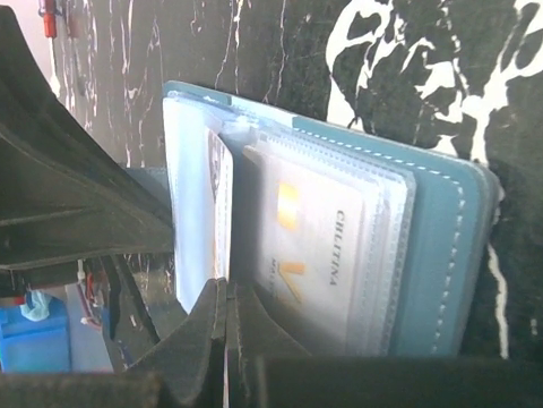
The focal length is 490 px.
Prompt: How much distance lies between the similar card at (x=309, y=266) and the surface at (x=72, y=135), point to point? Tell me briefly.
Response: Approximately 134 millimeters.

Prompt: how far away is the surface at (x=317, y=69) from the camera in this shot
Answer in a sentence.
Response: The depth is 127 millimeters.

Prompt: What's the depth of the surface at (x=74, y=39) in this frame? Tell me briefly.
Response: Estimated at 442 millimeters.

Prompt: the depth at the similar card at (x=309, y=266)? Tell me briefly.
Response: Roughly 119 millimeters from the viewpoint.

